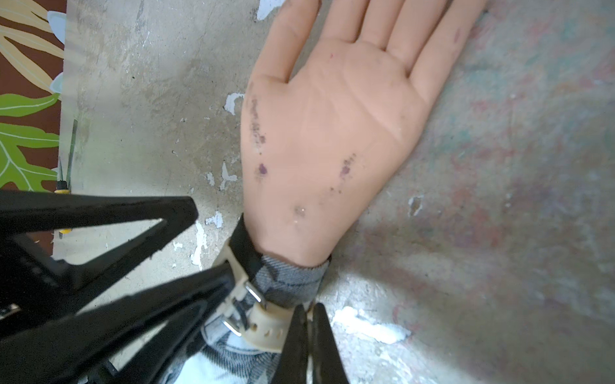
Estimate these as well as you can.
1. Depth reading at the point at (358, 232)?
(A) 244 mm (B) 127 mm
(B)
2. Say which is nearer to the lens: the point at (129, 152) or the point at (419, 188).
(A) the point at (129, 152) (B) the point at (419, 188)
(B)
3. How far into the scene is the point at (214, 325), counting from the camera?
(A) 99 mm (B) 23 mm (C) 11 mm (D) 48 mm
(A)
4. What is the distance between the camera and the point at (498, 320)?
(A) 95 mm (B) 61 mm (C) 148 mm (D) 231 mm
(A)
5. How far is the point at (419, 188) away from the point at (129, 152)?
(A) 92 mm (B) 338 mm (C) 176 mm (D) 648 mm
(B)
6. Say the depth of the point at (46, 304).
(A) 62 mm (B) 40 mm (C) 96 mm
(C)
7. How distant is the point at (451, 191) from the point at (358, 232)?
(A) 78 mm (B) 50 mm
(B)
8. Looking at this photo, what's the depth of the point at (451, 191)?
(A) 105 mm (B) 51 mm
(A)
